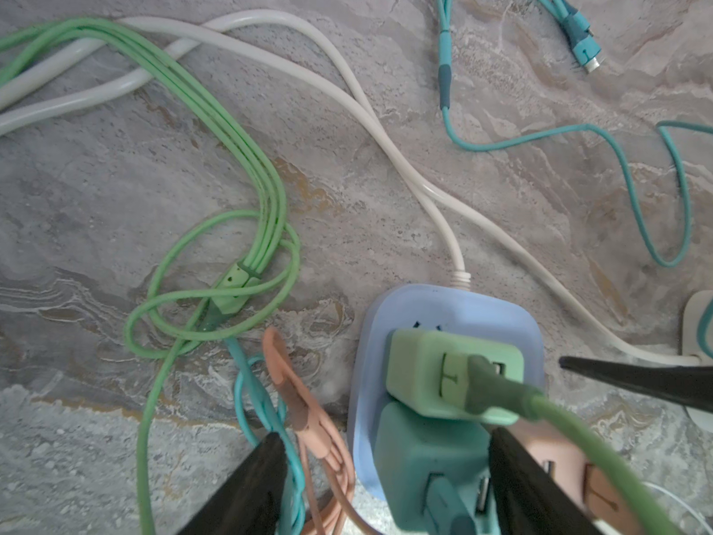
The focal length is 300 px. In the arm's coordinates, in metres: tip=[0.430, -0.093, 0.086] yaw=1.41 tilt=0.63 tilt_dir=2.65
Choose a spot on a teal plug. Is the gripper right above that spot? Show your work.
Teal plug: pixel (429, 467)
Where the gripper would land: (364, 411)
Offset right in the picture ≈ 0.013 m
Offset up in the picture ≈ -0.004 m
Picture right, in the arm's axes = (cos(yaw), sin(yaw)) = (cos(1.41), sin(1.41)) = (0.160, 0.987)
Picture up, in the arm's axes = (-sin(yaw), cos(yaw)) = (-0.987, 0.160)
Move = offset right · picture right + offset up · picture up = 0.013 · (0.160, 0.987) + (-0.004) · (-0.987, 0.160) = (0.006, 0.012) m
New position = tip + move = (0.430, -0.093) + (0.006, 0.012) = (0.436, -0.081) m
Length of the move = √(0.006² + 0.012²) = 0.013 m
Lined up (within 0.02 m)? 0.013 < 0.02, so yes
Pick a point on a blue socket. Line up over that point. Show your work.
Blue socket: pixel (369, 352)
Where the gripper would land: (364, 411)
Offset right in the picture ≈ 0.002 m
Offset up in the picture ≈ 0.023 m
Picture right, in the arm's axes = (cos(yaw), sin(yaw)) = (cos(1.41), sin(1.41)) = (0.160, 0.987)
Picture up, in the arm's axes = (-sin(yaw), cos(yaw)) = (-0.987, 0.160)
Move = offset right · picture right + offset up · picture up = 0.002 · (0.160, 0.987) + 0.023 · (-0.987, 0.160) = (-0.022, 0.006) m
New position = tip + move = (0.430, -0.093) + (-0.022, 0.006) = (0.408, -0.087) m
Length of the move = √((-0.022)² + 0.006²) = 0.023 m
Lined up before the move (within 0.02 m)? 0.023 ≥ 0.02, so no
